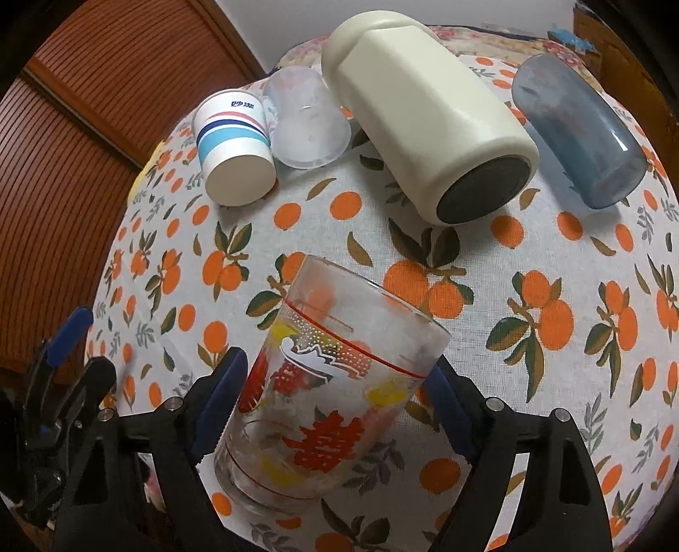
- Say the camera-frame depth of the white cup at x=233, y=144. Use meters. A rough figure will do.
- ~0.14 meters
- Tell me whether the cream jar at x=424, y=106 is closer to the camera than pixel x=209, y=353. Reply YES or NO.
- YES
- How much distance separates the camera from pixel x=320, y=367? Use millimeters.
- ~74 millimeters
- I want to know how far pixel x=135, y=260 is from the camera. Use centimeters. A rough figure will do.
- ~23 centimeters
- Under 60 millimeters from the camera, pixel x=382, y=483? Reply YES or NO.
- NO
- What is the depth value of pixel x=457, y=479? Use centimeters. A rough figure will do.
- ~9 centimeters
